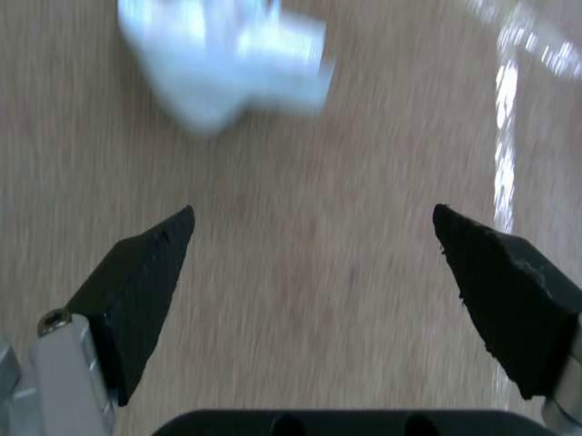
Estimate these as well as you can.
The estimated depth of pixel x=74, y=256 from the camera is 6.1 in.
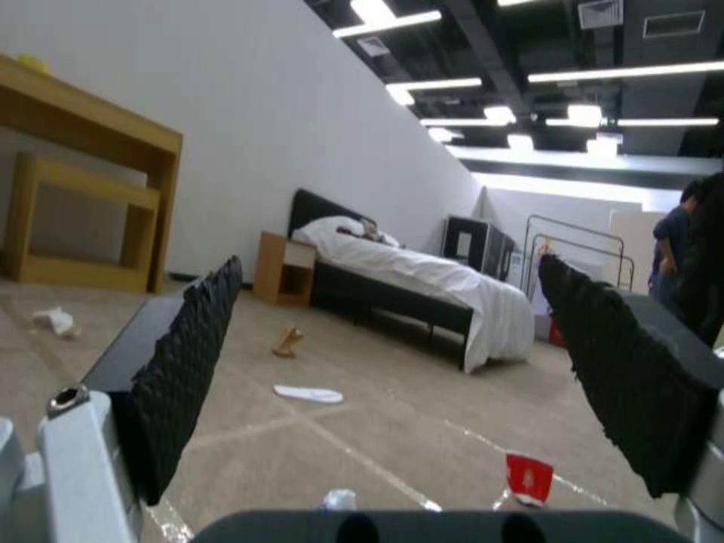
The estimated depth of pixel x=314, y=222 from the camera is 139.3 in.
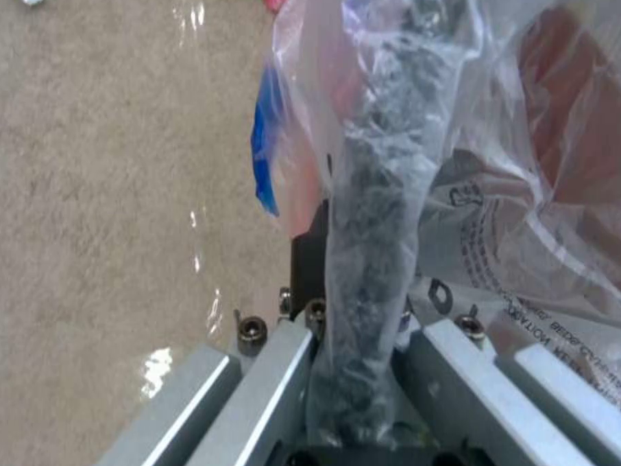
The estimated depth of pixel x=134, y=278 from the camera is 15.9 in.
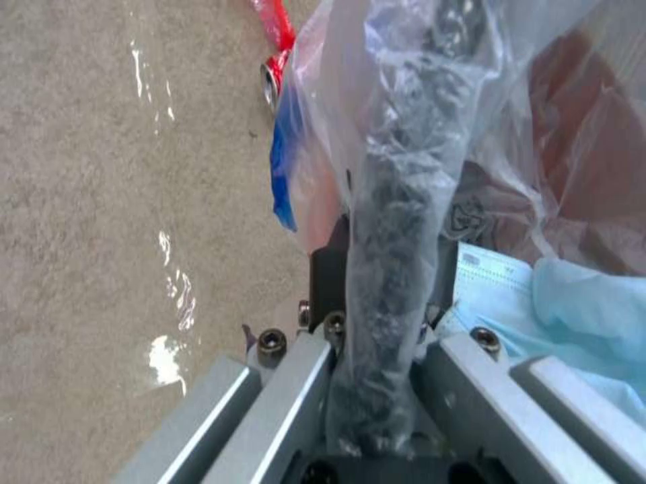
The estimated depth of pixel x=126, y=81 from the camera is 17.1 in.
